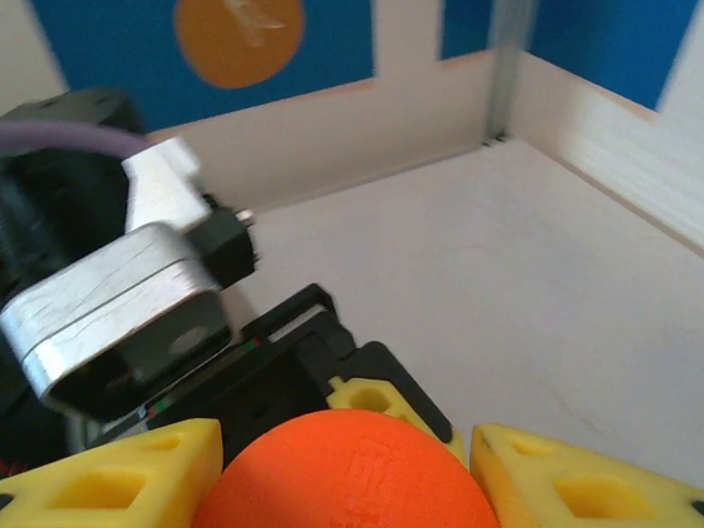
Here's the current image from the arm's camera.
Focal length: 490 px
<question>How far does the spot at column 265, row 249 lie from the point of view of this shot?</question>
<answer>Close to 64.7 centimeters.</answer>
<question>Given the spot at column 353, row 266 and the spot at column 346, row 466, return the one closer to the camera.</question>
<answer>The spot at column 346, row 466 is closer.</answer>
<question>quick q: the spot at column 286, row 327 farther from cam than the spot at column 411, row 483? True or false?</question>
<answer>true</answer>
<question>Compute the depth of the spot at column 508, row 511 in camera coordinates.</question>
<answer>Looks like 7.4 centimeters.</answer>
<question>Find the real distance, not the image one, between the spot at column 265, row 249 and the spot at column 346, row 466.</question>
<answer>That's roughly 58.4 centimeters.</answer>
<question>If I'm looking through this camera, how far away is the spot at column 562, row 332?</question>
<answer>Depth: 53.1 centimeters.</answer>
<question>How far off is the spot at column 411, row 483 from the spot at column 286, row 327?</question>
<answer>11.6 centimeters or so.</answer>
